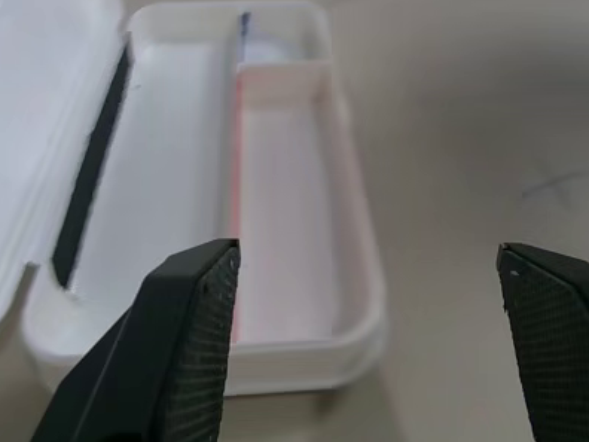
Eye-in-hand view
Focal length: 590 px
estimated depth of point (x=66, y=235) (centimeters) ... 19.1
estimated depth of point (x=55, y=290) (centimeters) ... 17.7
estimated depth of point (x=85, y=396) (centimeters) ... 6.4
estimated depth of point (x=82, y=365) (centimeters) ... 6.8
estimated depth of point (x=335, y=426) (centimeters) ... 15.4
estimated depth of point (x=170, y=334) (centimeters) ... 7.0
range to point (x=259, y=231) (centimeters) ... 20.2
